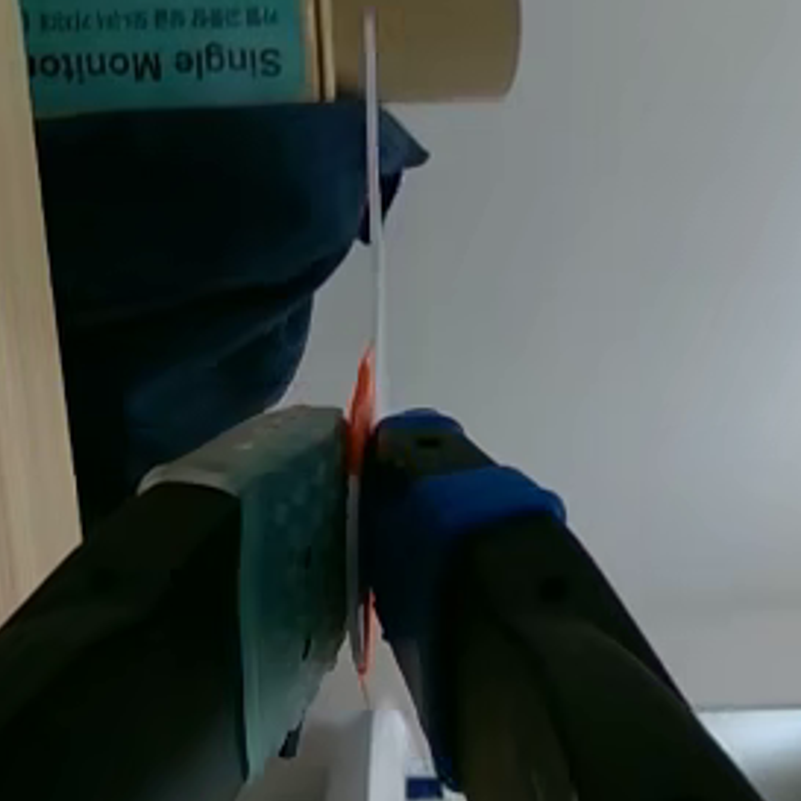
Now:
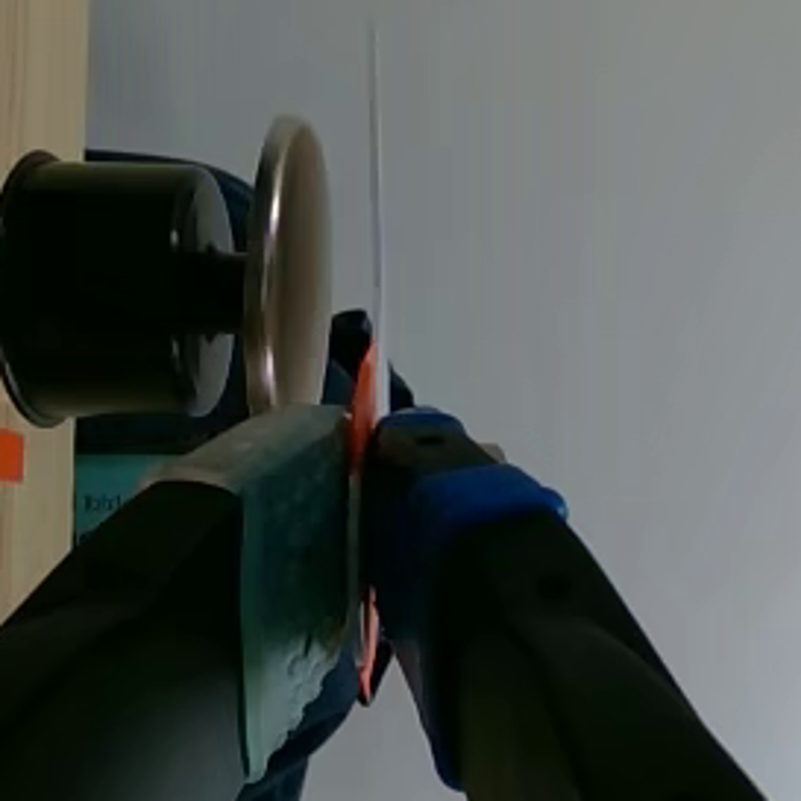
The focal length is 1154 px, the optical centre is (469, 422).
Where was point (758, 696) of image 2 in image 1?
[773, 239]
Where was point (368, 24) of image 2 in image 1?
out of view
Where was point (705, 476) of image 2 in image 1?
out of view
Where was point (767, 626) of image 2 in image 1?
[788, 165]
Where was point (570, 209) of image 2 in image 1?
out of view
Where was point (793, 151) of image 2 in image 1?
out of view
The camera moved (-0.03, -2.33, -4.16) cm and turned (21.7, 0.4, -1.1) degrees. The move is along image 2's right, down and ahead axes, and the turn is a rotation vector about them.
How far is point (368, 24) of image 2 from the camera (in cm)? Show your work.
Same point in image 1: out of view, so can't triangulate
Depth by eye ≈ 94.0 cm
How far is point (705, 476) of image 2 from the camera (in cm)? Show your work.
Same point in image 1: out of view, so can't triangulate
Depth by eye ≈ 123.4 cm
